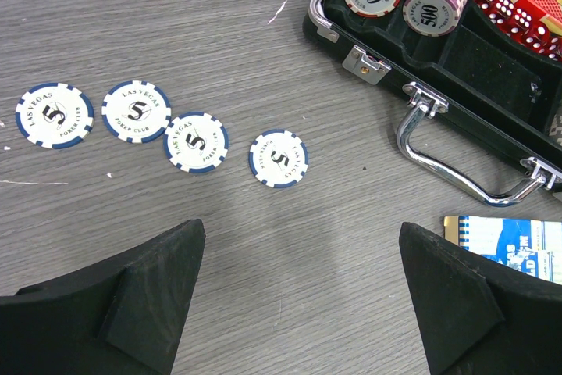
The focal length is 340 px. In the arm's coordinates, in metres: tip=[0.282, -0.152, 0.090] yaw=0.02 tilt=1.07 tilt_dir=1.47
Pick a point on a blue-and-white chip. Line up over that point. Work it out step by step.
Blue-and-white chip: pixel (55, 108)
Going straight down, the gripper lands at: (275, 235)
Offset right in the picture ≈ -0.135 m
Offset up in the picture ≈ 0.072 m
Picture right, in the arm's axes = (cos(yaw), sin(yaw)) = (cos(0.02), sin(0.02)) = (1.000, 0.020)
Picture up, in the arm's axes = (-sin(yaw), cos(yaw)) = (-0.020, 1.000)
Move = offset right · picture right + offset up · picture up = -0.135 · (1.000, 0.020) + 0.072 · (-0.020, 1.000) = (-0.136, 0.069) m
Target = tip + move = (0.282, -0.152) + (-0.136, 0.069) = (0.146, -0.083) m
Distance to move = √((-0.136)² + 0.069²) = 0.153 m
Already lined up (within 0.02 m)? 0.153 ≥ 0.02, so no
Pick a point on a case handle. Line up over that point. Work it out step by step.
Case handle: pixel (427, 103)
Going straight down, the gripper lands at: (275, 235)
Offset right in the picture ≈ 0.097 m
Offset up in the picture ≈ 0.088 m
Picture right, in the arm's axes = (cos(yaw), sin(yaw)) = (cos(0.02), sin(0.02)) = (1.000, 0.020)
Picture up, in the arm's axes = (-sin(yaw), cos(yaw)) = (-0.020, 1.000)
Move = offset right · picture right + offset up · picture up = 0.097 · (1.000, 0.020) + 0.088 · (-0.020, 1.000) = (0.095, 0.090) m
Target = tip + move = (0.282, -0.152) + (0.095, 0.090) = (0.377, -0.062) m
Distance to move = √(0.095² + 0.090²) = 0.131 m
Already lined up (within 0.02 m)? 0.131 ≥ 0.02, so no
